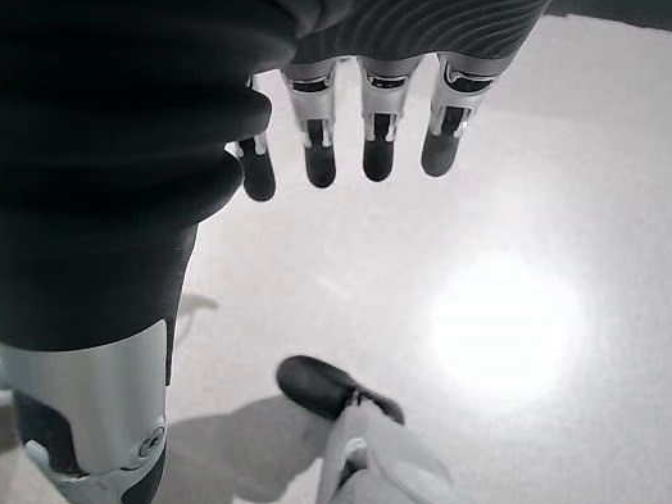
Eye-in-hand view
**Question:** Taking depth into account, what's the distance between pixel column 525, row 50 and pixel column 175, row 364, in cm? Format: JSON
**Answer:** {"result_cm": 70.5}

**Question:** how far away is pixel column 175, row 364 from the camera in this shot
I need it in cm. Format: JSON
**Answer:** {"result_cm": 58.8}

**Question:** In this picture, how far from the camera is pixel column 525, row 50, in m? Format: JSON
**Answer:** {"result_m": 0.594}

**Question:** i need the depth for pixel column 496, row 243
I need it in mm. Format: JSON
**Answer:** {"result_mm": 563}

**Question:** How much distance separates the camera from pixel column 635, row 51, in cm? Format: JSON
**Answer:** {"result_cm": 57.6}

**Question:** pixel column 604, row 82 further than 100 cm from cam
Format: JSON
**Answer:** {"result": false}

